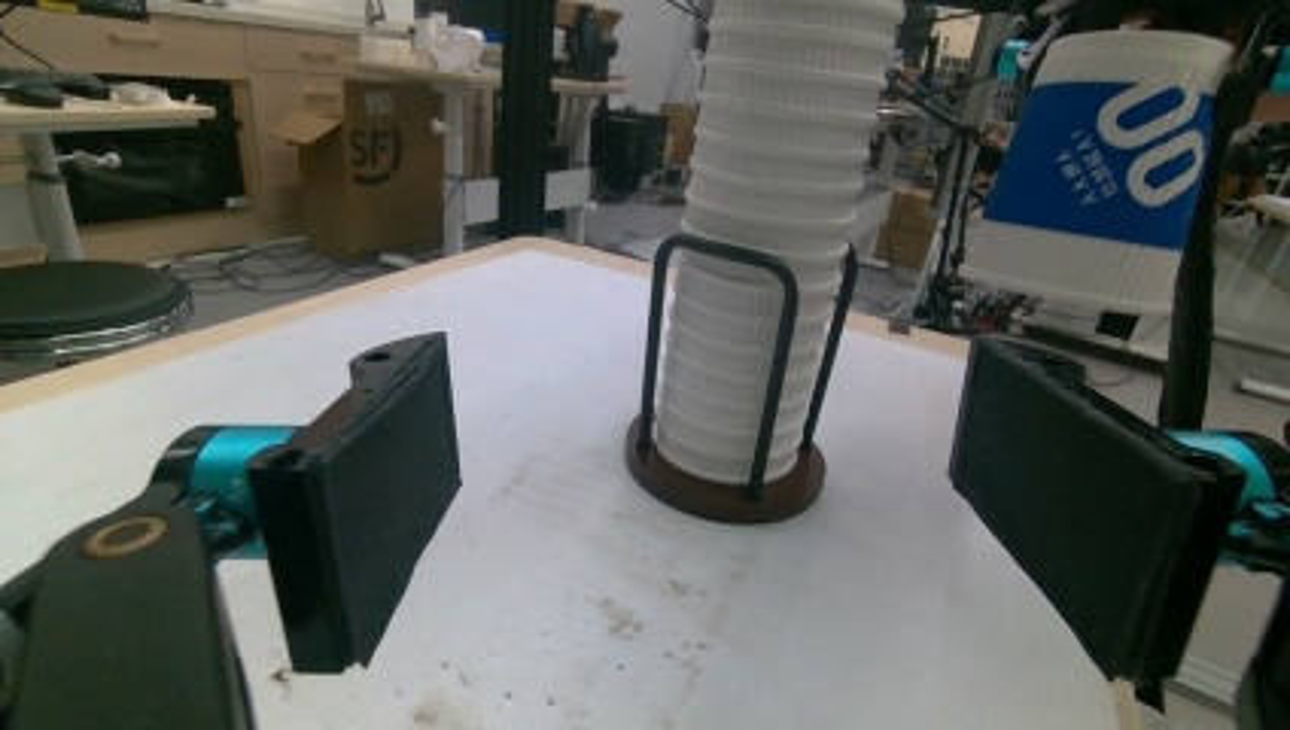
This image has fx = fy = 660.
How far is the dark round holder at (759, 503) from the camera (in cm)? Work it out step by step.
Physical span ≈ 12.5 cm
Edge pixels: (716, 518), (757, 253)
Span in the image = √((757 − 716)² + (518 − 253)²) = 268 px
Depth = focal length × physical span / span in the image = 660 × 12.5 / 268 = 30.8 cm
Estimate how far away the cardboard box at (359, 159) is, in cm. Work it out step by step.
Physical span ≈ 60.9 cm
Edge pixels: (354, 80), (367, 253)
Span in the image = √((367 − 354)² + (253 − 80)²) = 173 px
Depth = focal length × physical span / span in the image = 660 × 60.9 / 173 = 232.3 cm
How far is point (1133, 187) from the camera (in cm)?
22.2
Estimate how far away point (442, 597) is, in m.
0.25
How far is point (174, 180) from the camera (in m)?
2.31
